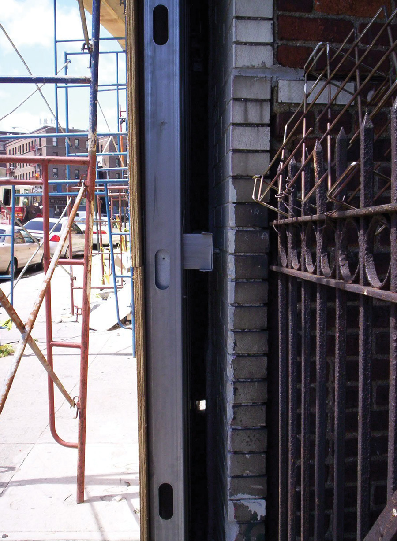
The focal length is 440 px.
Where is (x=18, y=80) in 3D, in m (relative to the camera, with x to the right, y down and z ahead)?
(-1.14, -1.21, 2.83)

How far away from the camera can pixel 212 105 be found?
245 cm

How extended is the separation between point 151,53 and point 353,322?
124 cm

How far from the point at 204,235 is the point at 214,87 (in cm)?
100

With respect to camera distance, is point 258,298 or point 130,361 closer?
point 258,298

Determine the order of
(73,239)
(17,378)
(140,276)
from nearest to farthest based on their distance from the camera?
(140,276)
(17,378)
(73,239)

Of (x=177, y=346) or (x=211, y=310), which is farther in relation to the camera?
(x=211, y=310)

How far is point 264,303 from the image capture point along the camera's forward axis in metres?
1.83

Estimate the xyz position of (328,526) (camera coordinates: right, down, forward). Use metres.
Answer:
(0.52, 1.04, 1.79)

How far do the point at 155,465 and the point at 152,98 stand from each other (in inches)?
53.8

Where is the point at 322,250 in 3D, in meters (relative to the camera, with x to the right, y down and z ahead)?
(0.32, -0.05, 1.17)

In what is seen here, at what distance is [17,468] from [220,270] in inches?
86.0

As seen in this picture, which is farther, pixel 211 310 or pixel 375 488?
pixel 211 310

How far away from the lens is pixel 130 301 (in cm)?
768

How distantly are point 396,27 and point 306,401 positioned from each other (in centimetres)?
151

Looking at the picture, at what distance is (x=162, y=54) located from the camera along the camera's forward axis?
1599 millimetres

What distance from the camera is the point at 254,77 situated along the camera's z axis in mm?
1750

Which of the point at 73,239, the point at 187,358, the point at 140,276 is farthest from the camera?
the point at 73,239

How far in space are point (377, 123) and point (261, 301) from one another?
84 cm

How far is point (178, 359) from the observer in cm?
167

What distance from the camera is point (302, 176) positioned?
1.33 metres

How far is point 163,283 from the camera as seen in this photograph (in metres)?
1.67

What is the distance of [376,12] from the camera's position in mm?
1753
